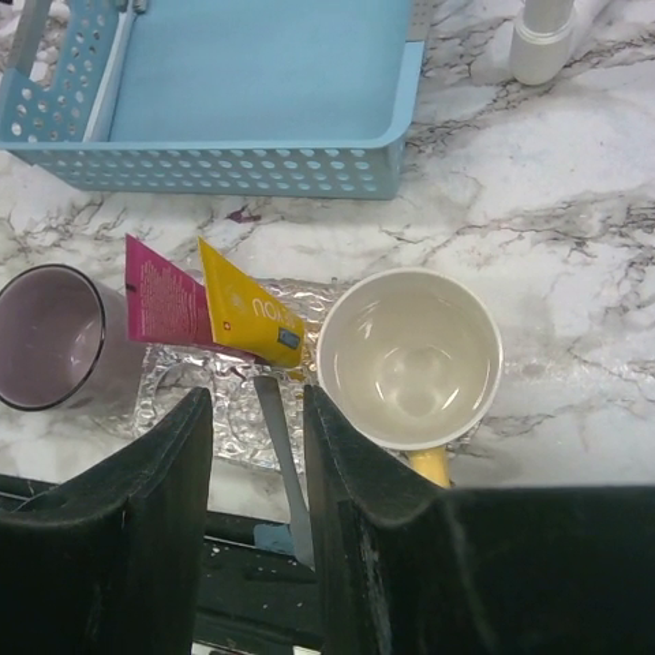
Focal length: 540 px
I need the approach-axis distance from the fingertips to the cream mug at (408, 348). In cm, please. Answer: Approximately 12.1 cm.
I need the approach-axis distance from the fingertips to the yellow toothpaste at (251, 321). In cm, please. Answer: Approximately 7.6 cm.
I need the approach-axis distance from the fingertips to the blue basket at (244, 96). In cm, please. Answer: Approximately 32.9 cm.
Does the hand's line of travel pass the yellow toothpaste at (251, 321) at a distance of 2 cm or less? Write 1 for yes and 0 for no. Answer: 0
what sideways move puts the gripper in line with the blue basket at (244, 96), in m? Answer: Probably 0.019 m left.
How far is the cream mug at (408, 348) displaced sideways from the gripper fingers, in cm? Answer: For the cream mug at (408, 348): 8.6 cm right.
